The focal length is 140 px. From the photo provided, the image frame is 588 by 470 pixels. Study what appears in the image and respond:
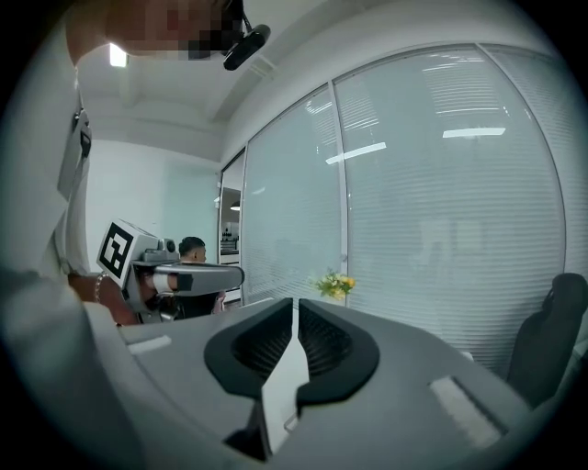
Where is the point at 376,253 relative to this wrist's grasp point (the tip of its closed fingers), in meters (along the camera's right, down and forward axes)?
(0.354, 0.050, 0.441)

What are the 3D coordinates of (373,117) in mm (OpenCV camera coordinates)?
(398, -578, 541)

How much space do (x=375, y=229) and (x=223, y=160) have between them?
2.472 meters

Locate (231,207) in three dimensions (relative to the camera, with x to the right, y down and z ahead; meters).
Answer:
(-1.177, -0.419, 2.362)

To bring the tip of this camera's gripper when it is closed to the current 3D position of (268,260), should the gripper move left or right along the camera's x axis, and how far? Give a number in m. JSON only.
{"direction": "left", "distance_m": 0.204}

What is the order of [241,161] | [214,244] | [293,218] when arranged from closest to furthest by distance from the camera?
[293,218]
[241,161]
[214,244]

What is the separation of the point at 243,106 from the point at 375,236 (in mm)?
2735

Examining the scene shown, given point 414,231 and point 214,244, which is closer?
point 414,231

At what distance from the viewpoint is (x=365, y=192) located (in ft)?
1.930

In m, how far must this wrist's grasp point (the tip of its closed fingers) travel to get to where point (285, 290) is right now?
0.883

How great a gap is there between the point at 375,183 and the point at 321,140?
450 mm

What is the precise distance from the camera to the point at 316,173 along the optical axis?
0.783 metres

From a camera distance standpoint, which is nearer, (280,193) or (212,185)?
(280,193)

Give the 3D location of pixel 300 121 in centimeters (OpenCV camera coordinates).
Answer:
(3.7, -82.5, 89.6)

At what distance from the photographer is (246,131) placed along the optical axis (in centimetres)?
152.1

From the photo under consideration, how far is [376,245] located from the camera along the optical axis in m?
0.549

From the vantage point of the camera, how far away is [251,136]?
4.606 feet

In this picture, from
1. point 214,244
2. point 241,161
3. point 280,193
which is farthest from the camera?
point 214,244

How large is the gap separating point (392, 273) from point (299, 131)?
1067mm

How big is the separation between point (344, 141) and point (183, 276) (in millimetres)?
846

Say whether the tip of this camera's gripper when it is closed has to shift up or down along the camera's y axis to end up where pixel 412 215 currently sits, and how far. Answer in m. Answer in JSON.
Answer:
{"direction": "up", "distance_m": 0.111}

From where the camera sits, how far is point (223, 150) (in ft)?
7.007

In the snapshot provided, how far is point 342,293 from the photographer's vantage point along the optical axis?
489 mm

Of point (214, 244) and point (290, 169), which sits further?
point (214, 244)

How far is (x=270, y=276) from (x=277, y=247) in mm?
242

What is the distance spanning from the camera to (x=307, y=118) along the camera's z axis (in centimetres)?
85.3

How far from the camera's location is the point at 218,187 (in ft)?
6.893
